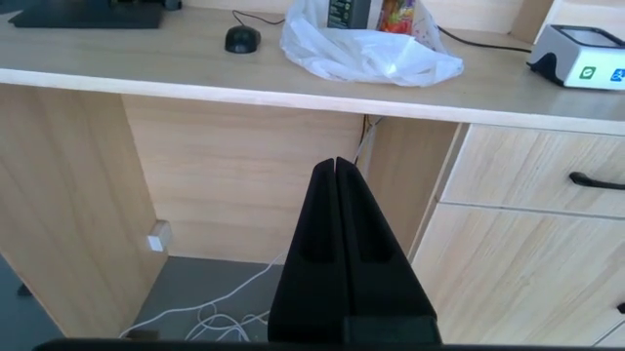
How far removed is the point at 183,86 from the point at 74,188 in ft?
1.687

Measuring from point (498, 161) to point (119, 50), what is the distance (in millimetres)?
560

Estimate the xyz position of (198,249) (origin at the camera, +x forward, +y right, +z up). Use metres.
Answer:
(1.166, -0.401, -0.239)

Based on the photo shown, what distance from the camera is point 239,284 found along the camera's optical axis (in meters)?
1.109

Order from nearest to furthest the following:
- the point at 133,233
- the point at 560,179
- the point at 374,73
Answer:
the point at 374,73, the point at 560,179, the point at 133,233

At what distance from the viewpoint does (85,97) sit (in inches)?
27.99

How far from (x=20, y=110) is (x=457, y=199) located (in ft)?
2.487

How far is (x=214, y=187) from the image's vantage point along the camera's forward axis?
992 millimetres

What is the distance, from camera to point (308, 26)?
412 millimetres

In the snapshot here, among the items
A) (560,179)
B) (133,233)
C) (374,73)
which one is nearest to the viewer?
(374,73)

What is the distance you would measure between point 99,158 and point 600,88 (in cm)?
99.7

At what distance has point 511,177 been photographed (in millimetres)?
440

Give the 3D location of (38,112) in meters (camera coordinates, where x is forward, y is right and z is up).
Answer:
(0.600, -0.512, 0.138)

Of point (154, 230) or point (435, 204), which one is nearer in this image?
point (435, 204)

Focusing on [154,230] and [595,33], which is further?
[154,230]

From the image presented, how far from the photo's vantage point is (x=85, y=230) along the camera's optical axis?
75.6 centimetres

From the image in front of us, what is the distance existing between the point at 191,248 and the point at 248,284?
0.833 feet

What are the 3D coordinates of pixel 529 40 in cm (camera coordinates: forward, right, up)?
(65.0, 46.7, 30.3)

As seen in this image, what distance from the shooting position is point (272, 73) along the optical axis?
421 millimetres

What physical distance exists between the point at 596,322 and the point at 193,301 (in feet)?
3.492

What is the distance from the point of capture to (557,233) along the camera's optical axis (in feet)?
1.621

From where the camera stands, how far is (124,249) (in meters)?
0.917

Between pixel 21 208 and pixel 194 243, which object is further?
pixel 194 243
